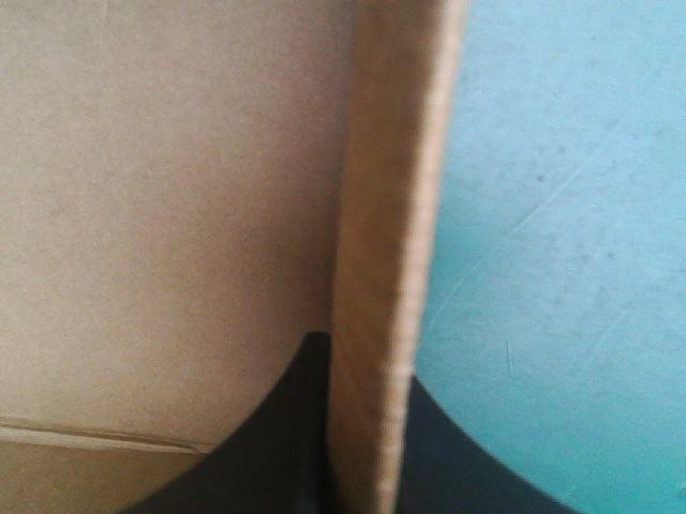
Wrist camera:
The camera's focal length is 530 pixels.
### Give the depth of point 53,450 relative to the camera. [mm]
~173 millimetres

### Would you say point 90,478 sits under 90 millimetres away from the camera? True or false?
false

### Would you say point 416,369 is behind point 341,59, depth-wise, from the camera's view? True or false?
true

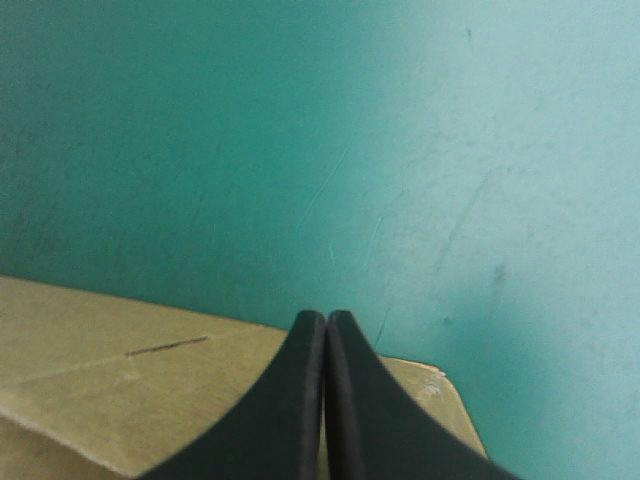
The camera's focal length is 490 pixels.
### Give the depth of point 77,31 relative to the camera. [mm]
~389 millimetres

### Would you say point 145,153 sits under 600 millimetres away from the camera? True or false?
true

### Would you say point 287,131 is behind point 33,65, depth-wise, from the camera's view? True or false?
false

